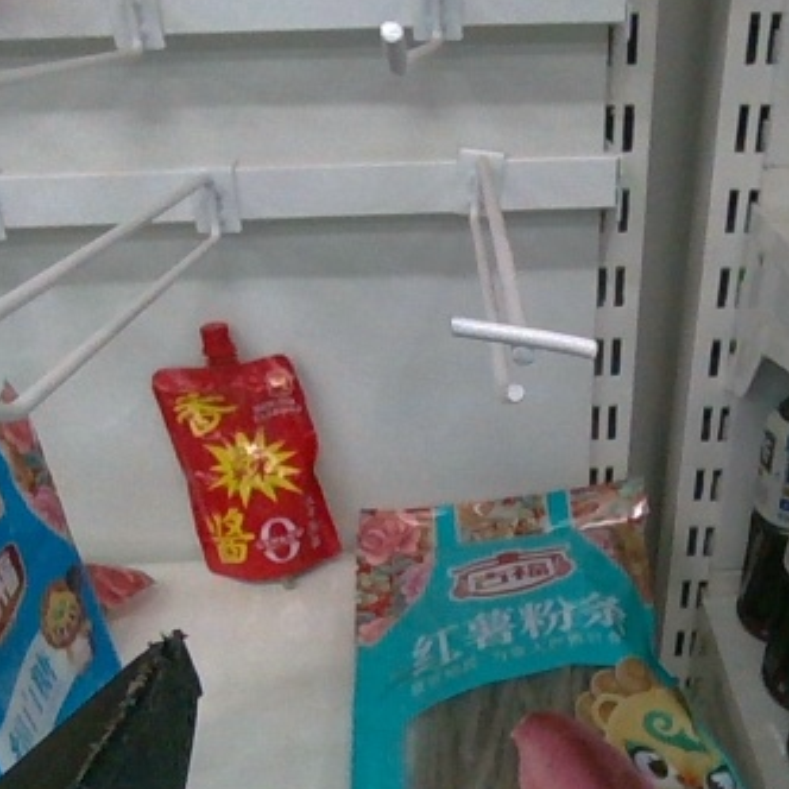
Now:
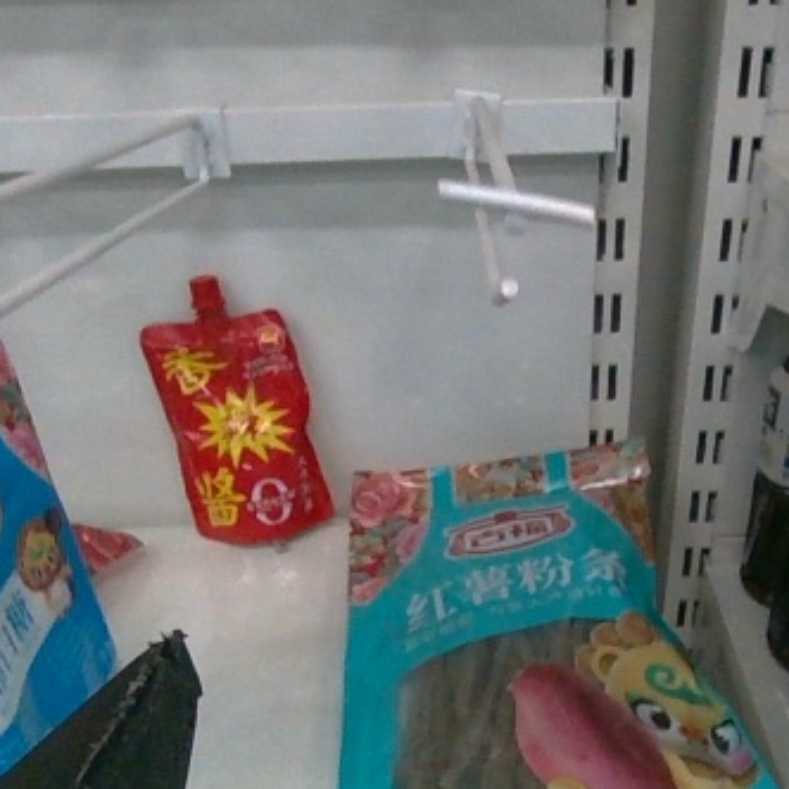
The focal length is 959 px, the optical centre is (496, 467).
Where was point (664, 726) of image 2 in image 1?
[661, 773]
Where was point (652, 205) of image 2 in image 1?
[651, 250]
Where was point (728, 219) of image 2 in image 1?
[725, 268]
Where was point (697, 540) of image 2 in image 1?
[695, 573]
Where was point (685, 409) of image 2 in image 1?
[684, 446]
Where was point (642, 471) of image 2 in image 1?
[642, 510]
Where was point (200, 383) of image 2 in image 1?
[211, 426]
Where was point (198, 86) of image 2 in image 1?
[210, 144]
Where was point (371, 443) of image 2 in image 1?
[377, 477]
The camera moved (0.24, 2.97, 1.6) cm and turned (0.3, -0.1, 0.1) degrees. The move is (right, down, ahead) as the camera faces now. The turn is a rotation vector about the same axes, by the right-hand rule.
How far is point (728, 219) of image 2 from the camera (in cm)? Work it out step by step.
In image 1: (725, 268)
Lens distortion: small
Corrected for the turn = (725, 268) rotated by (-0.3, 0.1, -0.1) degrees = (726, 273)
Disparity in y = 273 - 219 = 54 px
Pixels from centre = 273 - 467 = -194 px
Depth = (focal length * move down - pixels from centre * move ahead) / disparity = (959 * 2.97 - (-194) * 1.6) / 54 = (2848.23 - (-310.4)) / 54 = 3158.63 / 54 = 58.5 cm
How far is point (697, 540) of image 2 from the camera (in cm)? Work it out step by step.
In image 1: (695, 573)
Lens distortion: small
Corrected for the turn = (695, 573) rotated by (-0.3, 0.1, -0.1) degrees = (697, 578)
Disparity in y = 578 - 540 = 38 px
Pixels from centre = 578 - 467 = 111 px
Depth = (focal length * move down - pixels from centre * move ahead) / disparity = (959 * 2.97 - 111 * 1.6) / 38 = (2848.23 - 177.6) / 38 = 2670.63 / 38 = 70.3 cm
